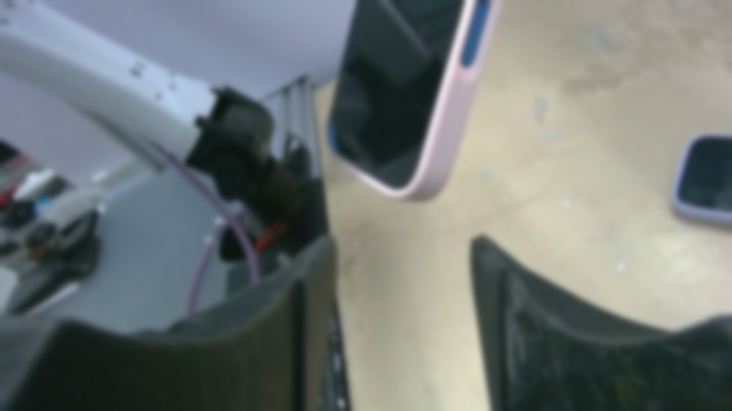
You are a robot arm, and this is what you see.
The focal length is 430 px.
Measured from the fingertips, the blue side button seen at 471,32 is 2.9 inches away.
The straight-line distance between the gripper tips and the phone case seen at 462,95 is 2.2 inches.
